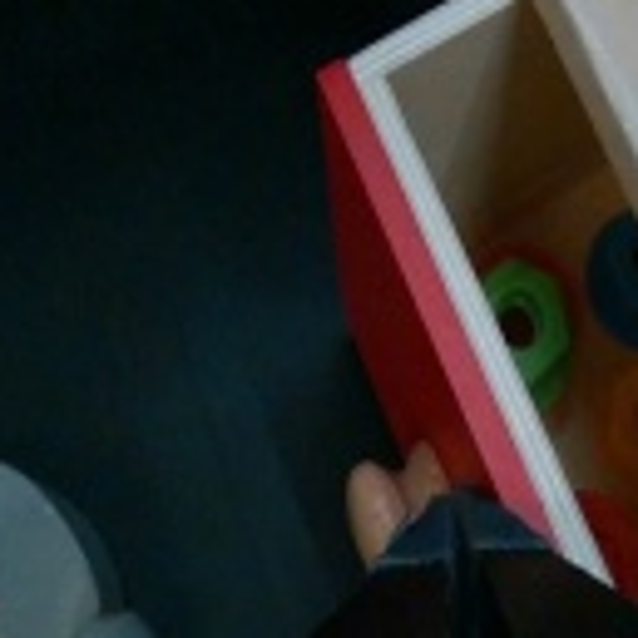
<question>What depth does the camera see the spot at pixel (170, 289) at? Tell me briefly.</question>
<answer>Estimated at 246 mm.</answer>
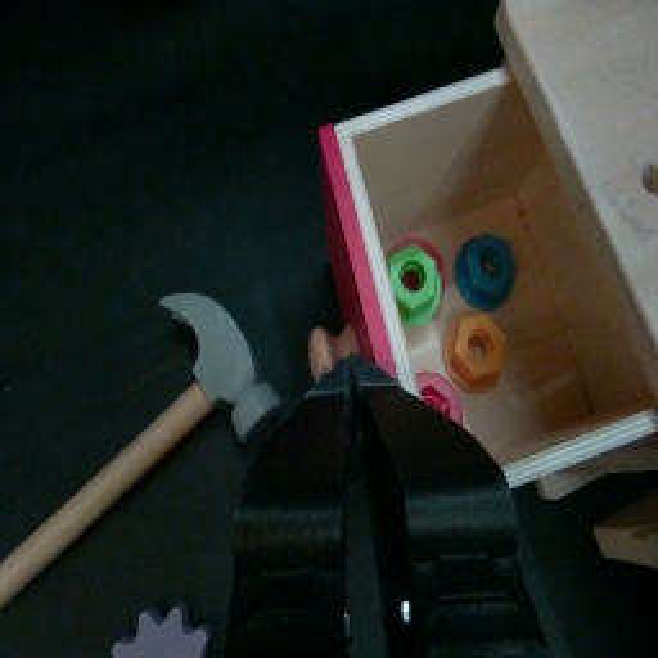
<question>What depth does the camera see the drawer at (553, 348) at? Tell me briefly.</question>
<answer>Estimated at 218 mm.</answer>
